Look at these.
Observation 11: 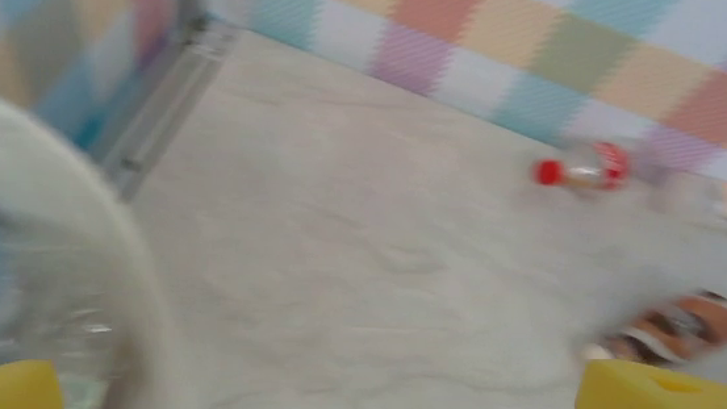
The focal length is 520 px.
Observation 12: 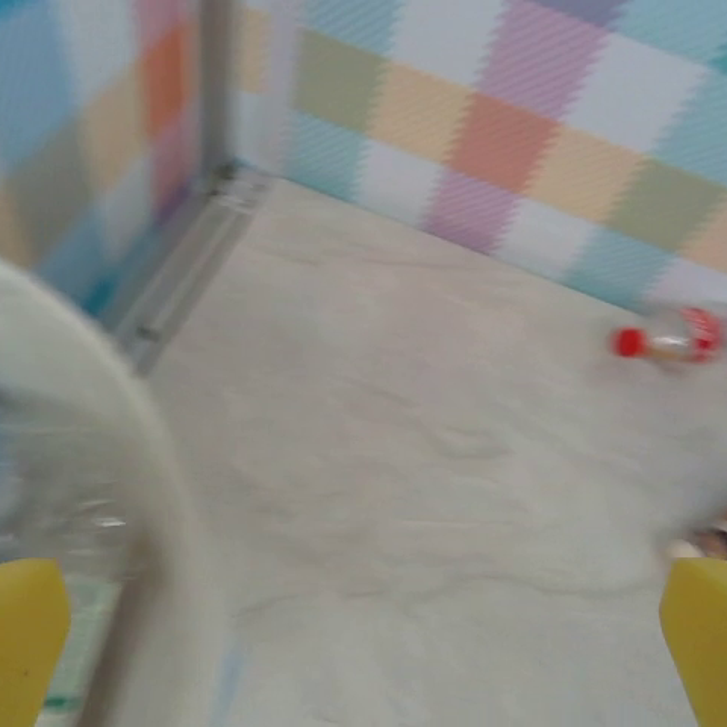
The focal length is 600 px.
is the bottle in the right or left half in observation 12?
right
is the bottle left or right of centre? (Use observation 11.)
right
